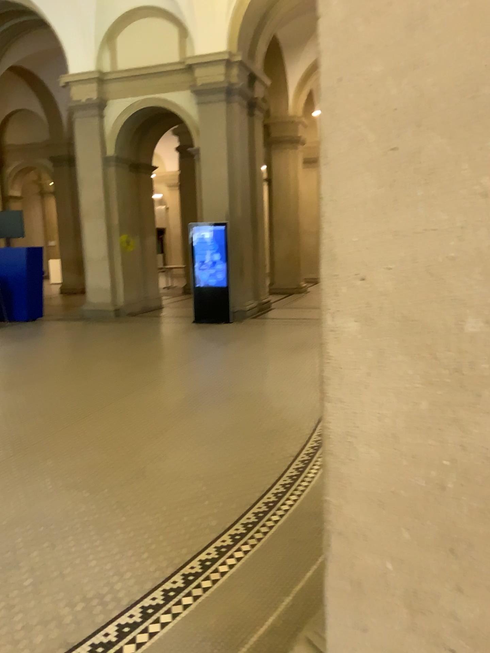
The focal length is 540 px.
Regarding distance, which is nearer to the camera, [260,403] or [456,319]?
[456,319]

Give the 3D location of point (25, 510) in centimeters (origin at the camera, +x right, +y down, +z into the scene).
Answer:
(-119, 100, 292)

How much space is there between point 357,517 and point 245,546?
1475 millimetres

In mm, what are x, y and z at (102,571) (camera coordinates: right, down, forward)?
(-623, 1069, 2346)

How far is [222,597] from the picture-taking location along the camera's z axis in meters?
2.17

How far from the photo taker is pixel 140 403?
4.75 m

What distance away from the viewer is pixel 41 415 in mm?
4465

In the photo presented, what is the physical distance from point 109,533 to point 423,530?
1.98 meters

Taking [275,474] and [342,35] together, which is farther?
[275,474]

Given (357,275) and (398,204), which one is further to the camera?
(357,275)

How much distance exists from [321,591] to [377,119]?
183 centimetres

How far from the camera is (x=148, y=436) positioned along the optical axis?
4.00 m

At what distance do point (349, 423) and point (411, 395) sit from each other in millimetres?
171

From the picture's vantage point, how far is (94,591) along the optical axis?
7.26ft

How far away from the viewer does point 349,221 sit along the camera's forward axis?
3.64ft

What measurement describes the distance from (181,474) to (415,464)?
246cm

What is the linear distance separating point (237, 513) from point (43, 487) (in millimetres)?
1205

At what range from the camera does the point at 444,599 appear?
1060 millimetres

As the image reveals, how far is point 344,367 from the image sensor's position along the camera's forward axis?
3.85 ft

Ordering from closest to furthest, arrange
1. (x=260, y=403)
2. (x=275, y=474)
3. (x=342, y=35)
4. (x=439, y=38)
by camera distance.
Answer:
1. (x=439, y=38)
2. (x=342, y=35)
3. (x=275, y=474)
4. (x=260, y=403)

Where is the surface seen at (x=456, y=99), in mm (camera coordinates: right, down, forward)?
(357, -381, 917)

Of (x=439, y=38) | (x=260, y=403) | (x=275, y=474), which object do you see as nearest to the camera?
(x=439, y=38)

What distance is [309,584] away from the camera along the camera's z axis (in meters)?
2.22
